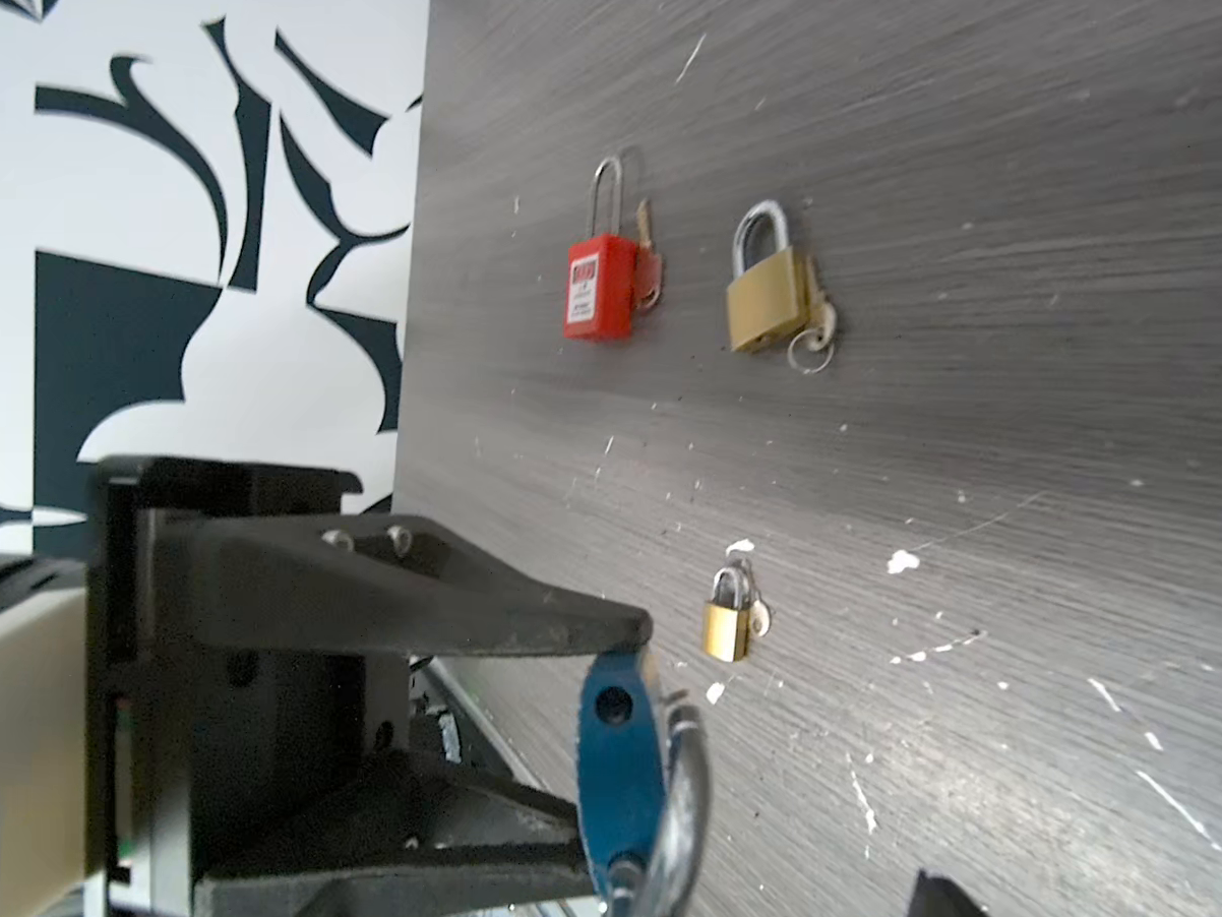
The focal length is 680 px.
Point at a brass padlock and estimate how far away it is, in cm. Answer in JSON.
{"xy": [774, 285], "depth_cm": 25.9}
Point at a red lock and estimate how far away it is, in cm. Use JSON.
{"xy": [604, 255], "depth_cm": 34.3}
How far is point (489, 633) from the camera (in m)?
0.123
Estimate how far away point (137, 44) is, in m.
0.586
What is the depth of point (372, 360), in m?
0.740
